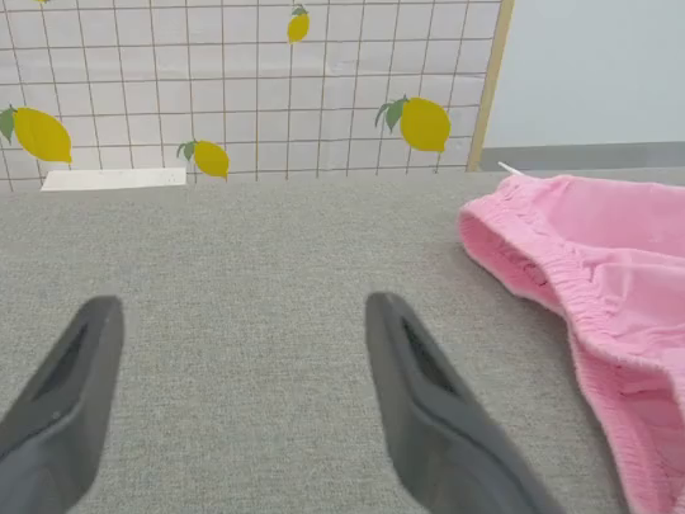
hey which is further back, the spot at pixel x=660, y=198 or the spot at pixel x=86, y=333 The spot at pixel x=660, y=198
Between the spot at pixel x=660, y=198 and the spot at pixel x=345, y=406, what's the distance? 20.6 cm
Tell me the distance from the viewpoint to the spot at pixel x=439, y=263. 37.6 cm
Give me the range from the camera to the spot at pixel x=345, y=406. 27.4 cm
Assess if the spot at pixel x=123, y=278 is at a larger distance from the camera than the spot at pixel x=319, y=113. Return a boolean. False
How distant is the spot at pixel x=615, y=324 from the spot at pixel x=123, y=278? 24.7 cm
Depth estimate for the spot at pixel x=615, y=324, please. 30.7 cm
In three-dimensional space, how far apart are the spot at pixel x=439, y=263 and the spot at pixel x=319, y=113? 63.9 cm
